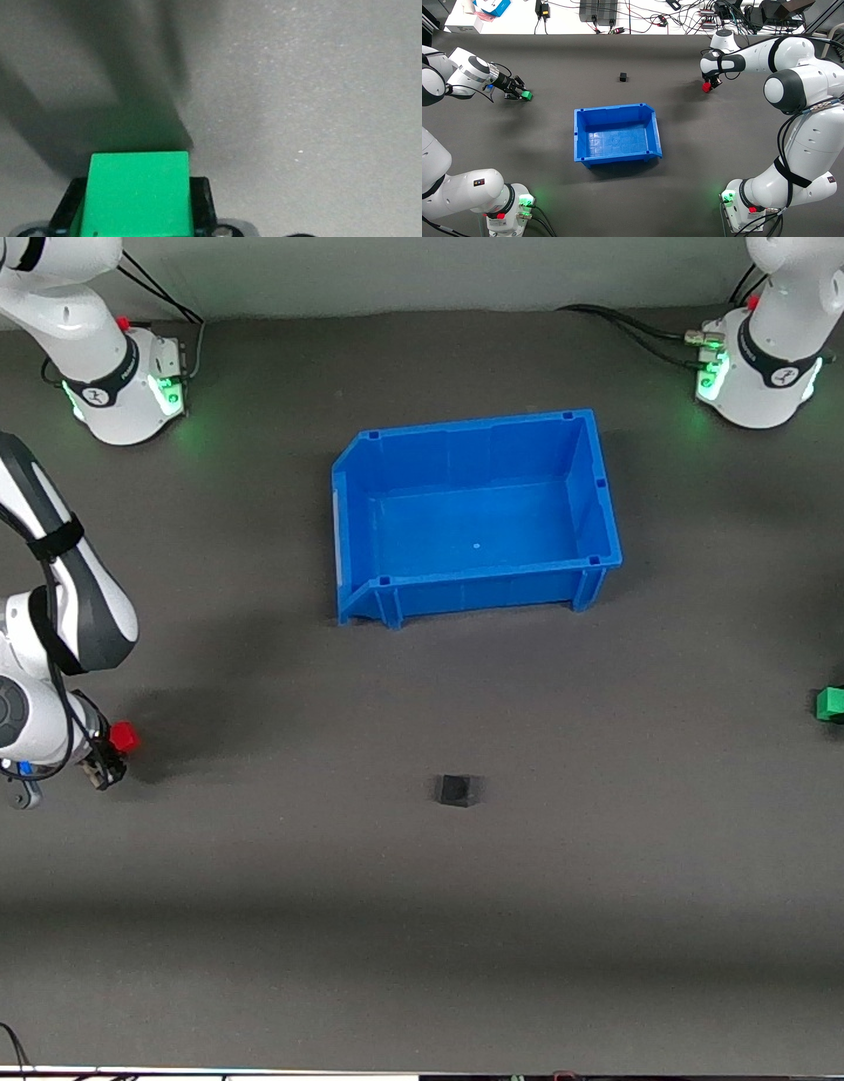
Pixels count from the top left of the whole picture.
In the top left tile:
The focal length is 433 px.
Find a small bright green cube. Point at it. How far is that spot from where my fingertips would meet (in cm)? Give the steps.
Where the fingertips would meet: pixel (141, 221), depth ≈ 16.4 cm
Small bright green cube: pixel (136, 212), depth ≈ 13.5 cm
Forward = object depth - fingertip depth = 13.5 - 16.4 = -2.9 cm
Right of the fingertips ≈ 0.0 cm
Down from the fingertips ≈ -1.4 cm
Distance = sqrt(forward^2 + right^2 + down^2) = sqrt((-2.9)^2 + 0.0^2 + (-1.4)^2) = 3.2 cm
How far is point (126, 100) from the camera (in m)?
0.14
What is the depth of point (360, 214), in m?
0.19
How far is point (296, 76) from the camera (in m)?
0.14
